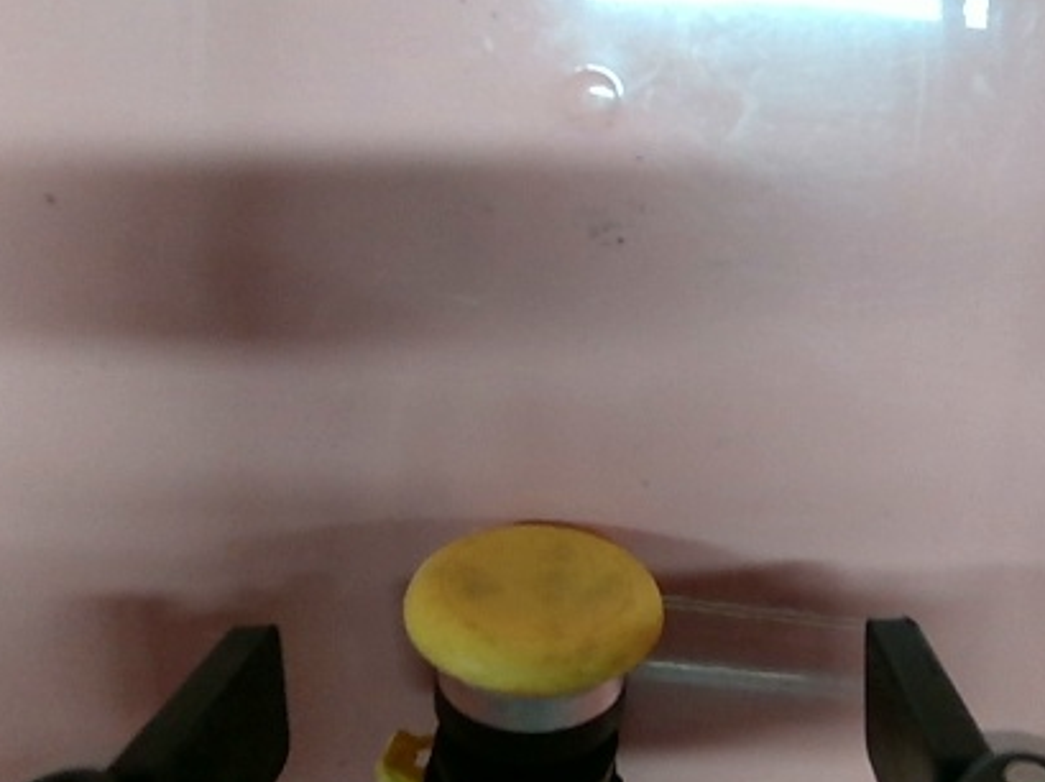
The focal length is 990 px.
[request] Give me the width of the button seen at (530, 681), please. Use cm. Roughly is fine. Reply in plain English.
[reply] The real-world width of the button seen at (530, 681) is close to 4 cm.
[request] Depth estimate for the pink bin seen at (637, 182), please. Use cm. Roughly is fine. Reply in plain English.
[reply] The distance from the camera to the pink bin seen at (637, 182) is 16 cm.
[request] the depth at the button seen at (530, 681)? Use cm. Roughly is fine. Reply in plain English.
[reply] The distance between the lens and the button seen at (530, 681) is 14 cm.
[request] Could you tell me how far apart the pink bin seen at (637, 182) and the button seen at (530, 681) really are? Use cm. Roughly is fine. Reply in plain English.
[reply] The real-world distance between the pink bin seen at (637, 182) and the button seen at (530, 681) is approximately 8 cm.
